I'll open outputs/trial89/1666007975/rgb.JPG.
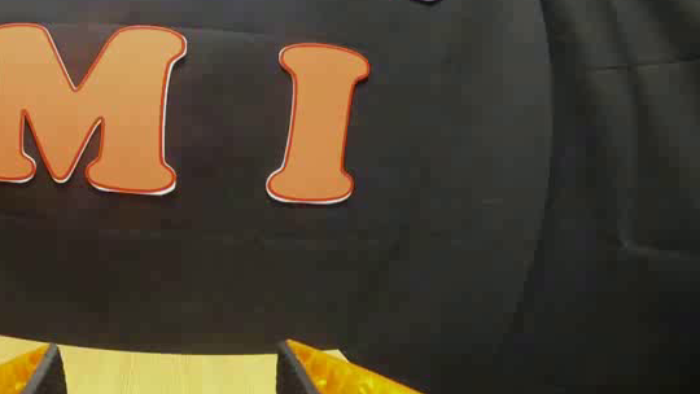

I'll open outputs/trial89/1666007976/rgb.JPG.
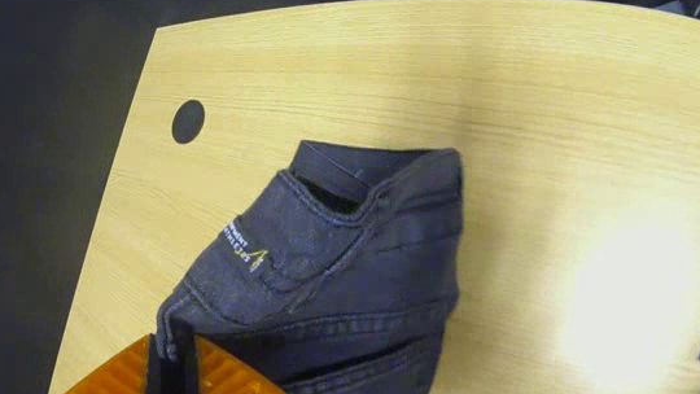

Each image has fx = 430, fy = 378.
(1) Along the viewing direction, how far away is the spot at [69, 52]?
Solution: 38.9 centimeters
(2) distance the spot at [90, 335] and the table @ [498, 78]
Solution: 58.3 centimeters
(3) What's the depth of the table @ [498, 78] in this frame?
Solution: 29.4 centimeters
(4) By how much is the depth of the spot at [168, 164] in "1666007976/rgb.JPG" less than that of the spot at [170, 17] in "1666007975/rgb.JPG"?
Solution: 12.1 centimeters
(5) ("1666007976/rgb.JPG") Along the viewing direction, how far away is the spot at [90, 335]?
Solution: 46.2 centimeters
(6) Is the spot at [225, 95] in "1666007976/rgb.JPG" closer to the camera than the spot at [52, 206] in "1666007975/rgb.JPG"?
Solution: yes
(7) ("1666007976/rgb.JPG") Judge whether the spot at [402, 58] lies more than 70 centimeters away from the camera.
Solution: no
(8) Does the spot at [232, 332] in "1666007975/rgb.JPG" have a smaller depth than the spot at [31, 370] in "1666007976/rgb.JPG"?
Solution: no
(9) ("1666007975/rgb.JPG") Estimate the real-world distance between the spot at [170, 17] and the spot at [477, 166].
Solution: 69.8 centimeters
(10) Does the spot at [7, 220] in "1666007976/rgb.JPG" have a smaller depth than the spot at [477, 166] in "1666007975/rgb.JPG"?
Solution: yes
